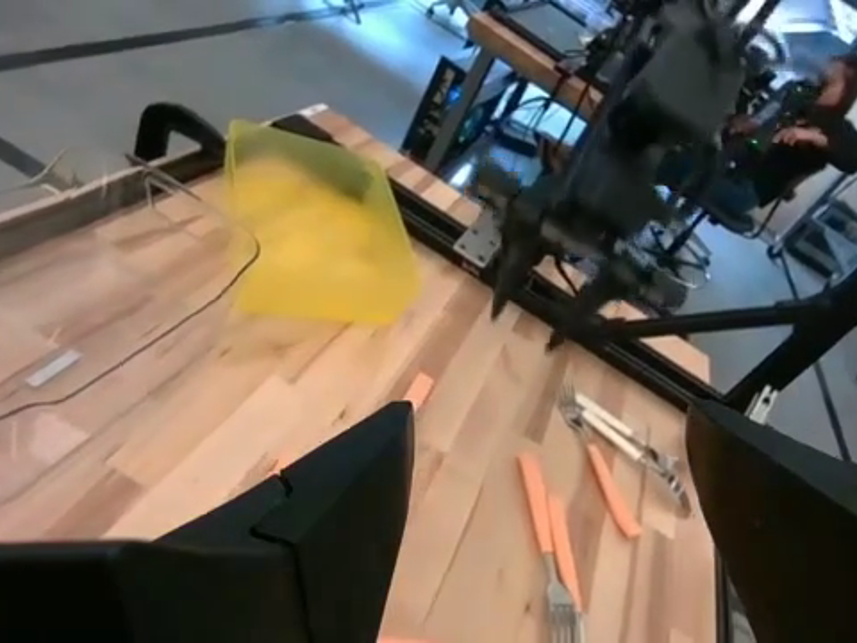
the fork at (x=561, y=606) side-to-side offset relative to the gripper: right: 4.2 cm
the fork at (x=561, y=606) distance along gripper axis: 28.5 cm
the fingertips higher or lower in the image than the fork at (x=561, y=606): higher
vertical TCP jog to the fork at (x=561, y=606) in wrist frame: down: 33.6 cm
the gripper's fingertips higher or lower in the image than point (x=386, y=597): higher
